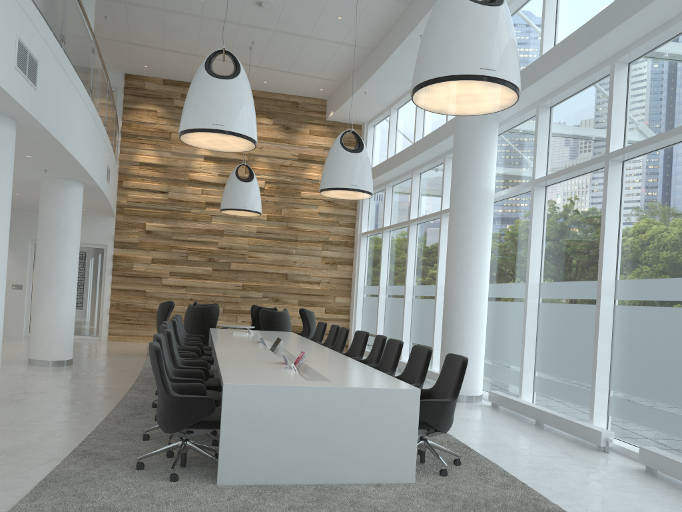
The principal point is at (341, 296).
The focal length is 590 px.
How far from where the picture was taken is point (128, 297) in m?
14.8

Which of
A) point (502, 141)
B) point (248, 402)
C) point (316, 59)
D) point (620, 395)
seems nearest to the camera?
point (248, 402)

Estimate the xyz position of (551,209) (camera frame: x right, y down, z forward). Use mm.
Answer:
(2827, -1173, 7947)

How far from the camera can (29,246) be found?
47.4 feet

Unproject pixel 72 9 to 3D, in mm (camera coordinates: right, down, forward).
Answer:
(-3475, -3721, 7657)

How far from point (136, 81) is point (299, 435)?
13.2 meters

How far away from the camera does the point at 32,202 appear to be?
12943 millimetres

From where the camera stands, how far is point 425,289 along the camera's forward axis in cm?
1208

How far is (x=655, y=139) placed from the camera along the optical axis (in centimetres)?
582

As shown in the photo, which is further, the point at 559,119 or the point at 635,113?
the point at 559,119

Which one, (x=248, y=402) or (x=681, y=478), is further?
(x=681, y=478)

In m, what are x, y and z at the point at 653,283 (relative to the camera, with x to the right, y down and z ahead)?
(3.15, -0.13, 5.95)

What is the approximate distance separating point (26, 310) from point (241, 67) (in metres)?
10.7

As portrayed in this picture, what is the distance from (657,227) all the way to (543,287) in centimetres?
218

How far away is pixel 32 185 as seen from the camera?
417 inches

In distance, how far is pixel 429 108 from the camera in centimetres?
511

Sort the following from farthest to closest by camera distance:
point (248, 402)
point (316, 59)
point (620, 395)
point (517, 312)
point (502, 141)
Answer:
point (316, 59) > point (502, 141) > point (517, 312) > point (620, 395) > point (248, 402)

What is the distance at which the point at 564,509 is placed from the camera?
4216mm

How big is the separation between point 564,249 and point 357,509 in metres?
5.01

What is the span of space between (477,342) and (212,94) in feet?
16.5

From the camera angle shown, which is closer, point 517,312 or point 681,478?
point 681,478

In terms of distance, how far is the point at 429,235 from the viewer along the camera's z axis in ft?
39.6

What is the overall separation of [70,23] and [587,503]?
26.2 ft
